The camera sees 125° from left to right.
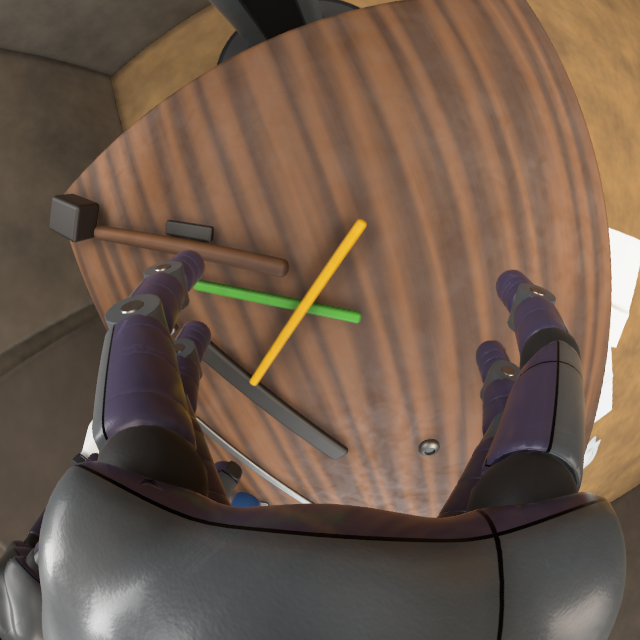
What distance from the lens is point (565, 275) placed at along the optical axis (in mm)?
314

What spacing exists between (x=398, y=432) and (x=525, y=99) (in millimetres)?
539

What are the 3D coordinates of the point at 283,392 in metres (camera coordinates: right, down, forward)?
(-0.058, 0.114, 0.450)

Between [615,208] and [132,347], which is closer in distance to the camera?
[132,347]

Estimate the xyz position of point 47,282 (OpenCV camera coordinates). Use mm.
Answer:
(-836, -115, 617)

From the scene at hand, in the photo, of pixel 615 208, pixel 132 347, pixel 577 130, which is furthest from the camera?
pixel 615 208

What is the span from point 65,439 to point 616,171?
7.808 feet

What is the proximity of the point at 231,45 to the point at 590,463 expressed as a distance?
3221mm

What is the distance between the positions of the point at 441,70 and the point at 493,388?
369 millimetres

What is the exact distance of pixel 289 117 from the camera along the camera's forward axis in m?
0.299

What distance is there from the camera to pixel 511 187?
0.947ft

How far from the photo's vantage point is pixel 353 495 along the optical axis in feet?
1.749

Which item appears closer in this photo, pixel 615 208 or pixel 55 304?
pixel 55 304

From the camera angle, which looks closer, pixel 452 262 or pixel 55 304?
pixel 452 262

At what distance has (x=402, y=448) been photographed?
0.464m

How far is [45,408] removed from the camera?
526mm

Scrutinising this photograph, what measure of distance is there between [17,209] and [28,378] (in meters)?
0.520

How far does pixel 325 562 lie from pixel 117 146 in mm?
541

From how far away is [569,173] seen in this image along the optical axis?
260 mm

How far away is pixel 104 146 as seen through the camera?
0.887m

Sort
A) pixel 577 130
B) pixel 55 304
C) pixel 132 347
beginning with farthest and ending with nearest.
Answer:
pixel 55 304, pixel 577 130, pixel 132 347

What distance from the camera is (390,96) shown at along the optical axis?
27.2 cm

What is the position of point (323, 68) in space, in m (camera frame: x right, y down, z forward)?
(0.004, -0.310, 0.267)
